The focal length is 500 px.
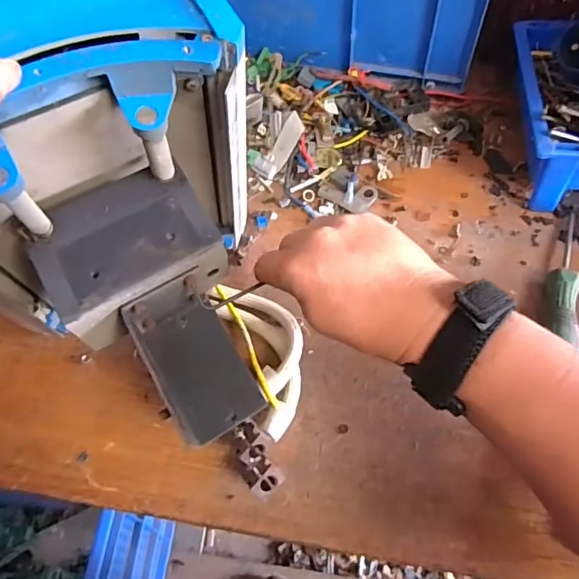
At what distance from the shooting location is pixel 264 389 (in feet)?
1.30

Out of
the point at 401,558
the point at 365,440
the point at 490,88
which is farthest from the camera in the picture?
the point at 490,88

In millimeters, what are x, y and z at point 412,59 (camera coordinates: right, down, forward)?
(146, -273, 569)

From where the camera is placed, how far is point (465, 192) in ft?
1.70

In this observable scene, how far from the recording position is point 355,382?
1.411 feet

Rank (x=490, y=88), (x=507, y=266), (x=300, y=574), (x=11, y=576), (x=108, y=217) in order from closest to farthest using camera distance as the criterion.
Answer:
(x=108, y=217) < (x=507, y=266) < (x=490, y=88) < (x=11, y=576) < (x=300, y=574)

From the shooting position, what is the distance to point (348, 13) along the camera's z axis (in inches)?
21.21

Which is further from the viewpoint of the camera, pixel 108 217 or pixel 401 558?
pixel 401 558

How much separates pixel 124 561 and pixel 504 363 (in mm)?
693

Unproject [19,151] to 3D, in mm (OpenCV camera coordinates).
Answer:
(-155, -80, 284)

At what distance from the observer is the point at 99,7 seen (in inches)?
10.50

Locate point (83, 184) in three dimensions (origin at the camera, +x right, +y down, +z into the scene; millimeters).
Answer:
(-137, -71, 330)

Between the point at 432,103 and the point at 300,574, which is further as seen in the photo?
the point at 300,574

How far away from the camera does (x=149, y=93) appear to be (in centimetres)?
27.4

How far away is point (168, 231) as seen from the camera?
316 millimetres

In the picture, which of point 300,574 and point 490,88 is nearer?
point 490,88

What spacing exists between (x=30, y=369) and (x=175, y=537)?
2.281 feet

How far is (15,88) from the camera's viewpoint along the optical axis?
0.24 metres

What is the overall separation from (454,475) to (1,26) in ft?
1.35

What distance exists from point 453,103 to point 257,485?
473mm

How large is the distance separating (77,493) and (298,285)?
0.25 metres

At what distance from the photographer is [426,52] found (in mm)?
557

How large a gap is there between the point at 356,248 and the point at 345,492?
0.20 meters
